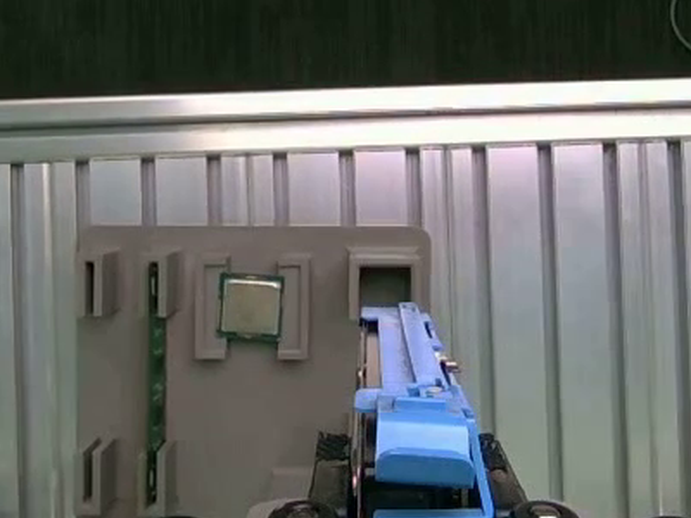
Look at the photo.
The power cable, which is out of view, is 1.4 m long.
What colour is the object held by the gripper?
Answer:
Blue
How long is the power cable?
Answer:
The power cable is 1.4 m long.
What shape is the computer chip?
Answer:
Roughly square
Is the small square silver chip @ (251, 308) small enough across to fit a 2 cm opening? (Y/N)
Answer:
N
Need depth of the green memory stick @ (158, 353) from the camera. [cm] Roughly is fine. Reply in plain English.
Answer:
In this image, the depth of the green memory stick @ (158, 353) is roughly 39 cm.
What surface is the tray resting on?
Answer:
A grooved metal surface
